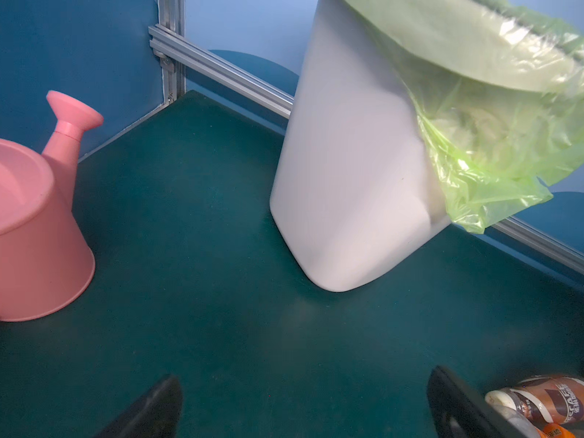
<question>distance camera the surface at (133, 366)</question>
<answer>228 millimeters</answer>
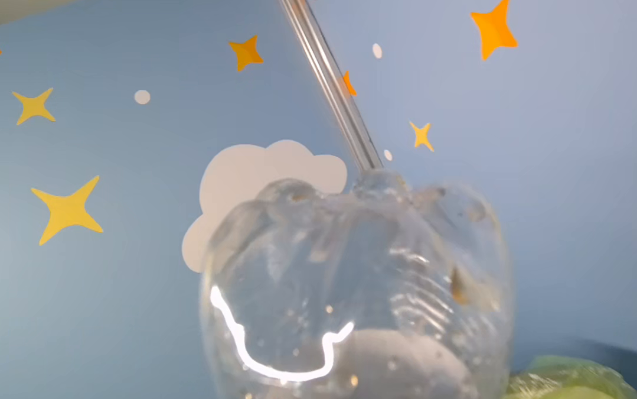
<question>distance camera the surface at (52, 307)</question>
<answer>590 millimeters</answer>
